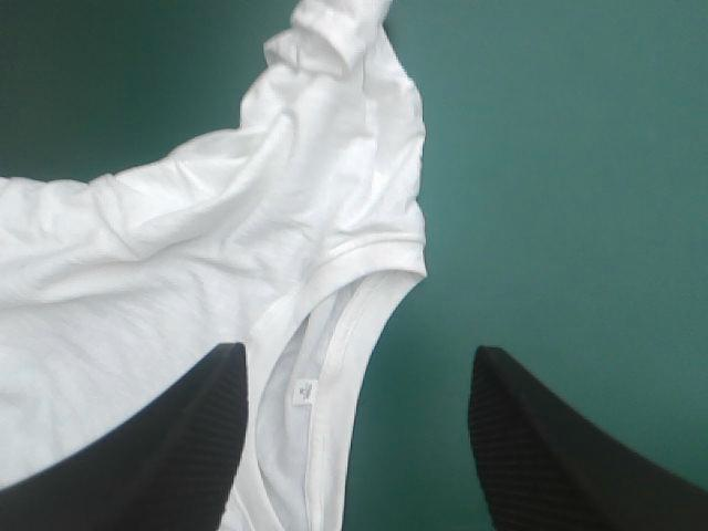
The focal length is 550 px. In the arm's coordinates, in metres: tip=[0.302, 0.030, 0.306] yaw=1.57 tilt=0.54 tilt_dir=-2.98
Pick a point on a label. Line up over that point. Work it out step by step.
Label: pixel (301, 389)
Spot straight below the gripper: (385, 351)
Gap right in the picture ≈ -0.051 m
Gap up in the picture ≈ -0.024 m
Picture right, in the arm's axes = (cos(yaw), sin(yaw)) = (cos(1.57), sin(1.57)) = (0.001, 1.000)
Picture up, in the arm's axes = (-sin(yaw), cos(yaw)) = (-1.000, 0.001)
Move = gap right * picture right + gap up * picture up = -0.051 * (0.001, 1.000) + (-0.024) * (-1.000, 0.001) = (0.024, -0.051) m
New position = tip + move = (0.302, 0.030) + (0.024, -0.051) = (0.326, -0.021) m
Length of the move = sqrt(0.024^2 + (-0.051)^2) = 0.056 m
Already lined up (within 0.02 m)? 0.056 >= 0.02, so no
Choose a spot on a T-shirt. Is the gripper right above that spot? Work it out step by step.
T-shirt: pixel (167, 245)
Spot straight below the gripper: (385, 351)
Gap right in the picture ≈ -0.140 m
Gap up in the picture ≈ 0.065 m
Picture right, in the arm's axes = (cos(yaw), sin(yaw)) = (cos(1.57), sin(1.57)) = (0.001, 1.000)
Picture up, in the arm's axes = (-sin(yaw), cos(yaw)) = (-1.000, 0.001)
Move = gap right * picture right + gap up * picture up = -0.140 * (0.001, 1.000) + 0.065 * (-1.000, 0.001) = (-0.065, -0.140) m
New position = tip + move = (0.302, 0.030) + (-0.065, -0.140) = (0.237, -0.110) m
Length of the move = sqrt((-0.065)^2 + (-0.140)^2) = 0.154 m
Lined up (within 0.02 m)? 0.154 >= 0.02, so no
